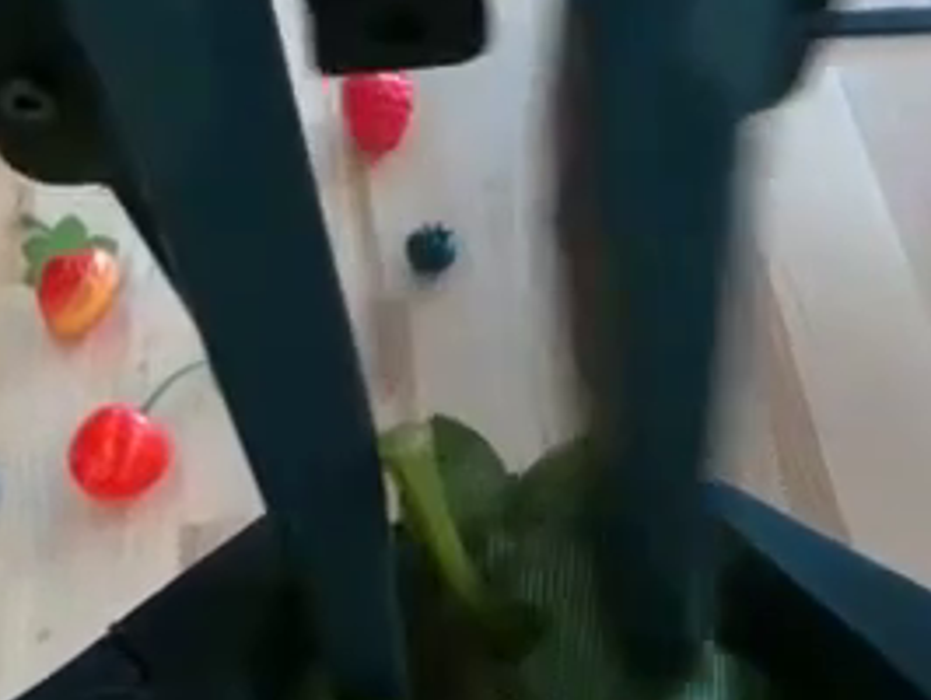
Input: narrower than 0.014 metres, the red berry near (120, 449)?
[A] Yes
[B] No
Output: B
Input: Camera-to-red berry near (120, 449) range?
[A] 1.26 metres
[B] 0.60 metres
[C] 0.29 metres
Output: C
